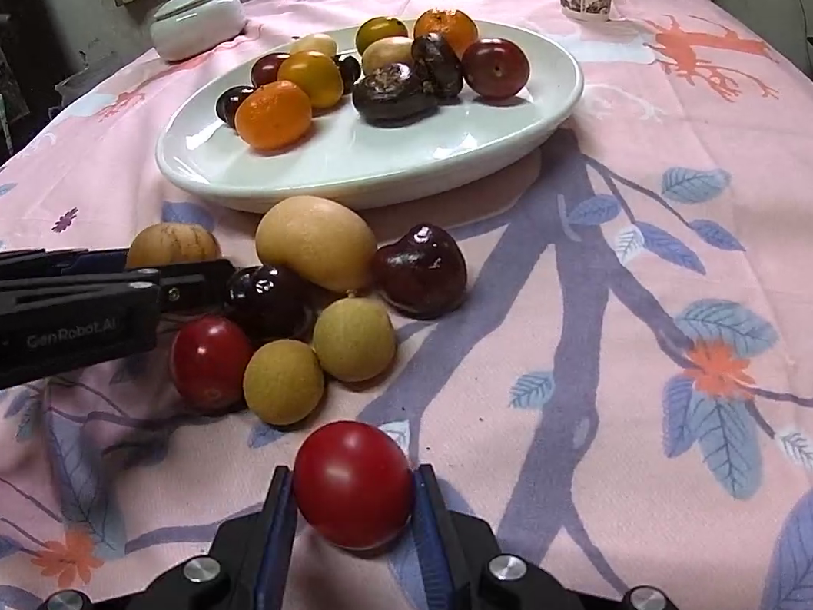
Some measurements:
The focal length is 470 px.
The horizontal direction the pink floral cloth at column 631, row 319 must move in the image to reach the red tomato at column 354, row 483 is left.
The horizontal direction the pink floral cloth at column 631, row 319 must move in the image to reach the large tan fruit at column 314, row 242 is left.
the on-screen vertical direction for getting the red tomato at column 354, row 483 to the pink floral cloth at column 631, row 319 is up
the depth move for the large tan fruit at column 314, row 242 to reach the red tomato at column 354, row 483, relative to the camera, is closer
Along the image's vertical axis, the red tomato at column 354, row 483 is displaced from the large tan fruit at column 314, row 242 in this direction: down.
